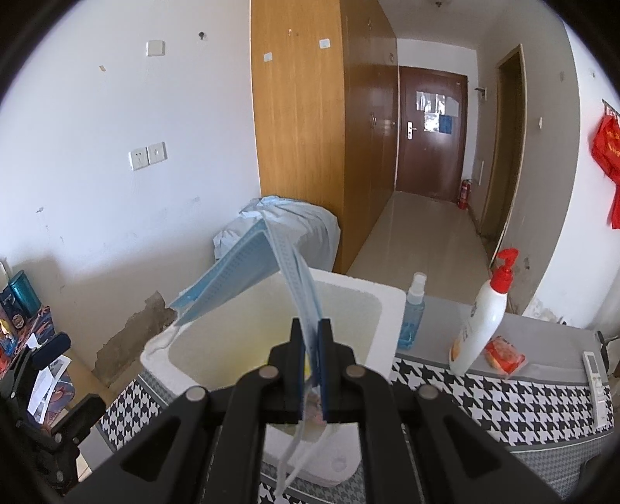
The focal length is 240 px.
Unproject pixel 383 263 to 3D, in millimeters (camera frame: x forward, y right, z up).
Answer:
(1853, 584, 1)

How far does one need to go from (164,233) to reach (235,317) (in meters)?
0.969

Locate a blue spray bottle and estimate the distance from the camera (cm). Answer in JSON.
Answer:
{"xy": [413, 310], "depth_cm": 30.1}

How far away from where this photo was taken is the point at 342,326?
0.792 ft

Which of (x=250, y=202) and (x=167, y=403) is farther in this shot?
(x=250, y=202)

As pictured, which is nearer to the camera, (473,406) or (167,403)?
(473,406)

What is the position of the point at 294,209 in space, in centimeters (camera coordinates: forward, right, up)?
(138.0, -9.3, 32.4)

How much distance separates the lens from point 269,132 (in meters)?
1.284

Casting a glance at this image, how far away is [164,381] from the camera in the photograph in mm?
133

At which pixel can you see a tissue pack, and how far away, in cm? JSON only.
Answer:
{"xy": [504, 356], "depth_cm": 26.4}

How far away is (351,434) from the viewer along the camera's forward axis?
0.109m

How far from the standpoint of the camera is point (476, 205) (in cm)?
242.8

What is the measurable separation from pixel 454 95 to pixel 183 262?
377.1cm

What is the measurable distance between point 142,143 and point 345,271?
1511mm

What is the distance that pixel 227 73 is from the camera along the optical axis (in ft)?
3.085

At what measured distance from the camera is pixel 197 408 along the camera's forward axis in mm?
57

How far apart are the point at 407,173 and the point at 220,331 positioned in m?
3.719

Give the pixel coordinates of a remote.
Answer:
(595, 384)

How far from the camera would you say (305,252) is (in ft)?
3.879

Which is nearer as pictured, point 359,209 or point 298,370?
point 298,370
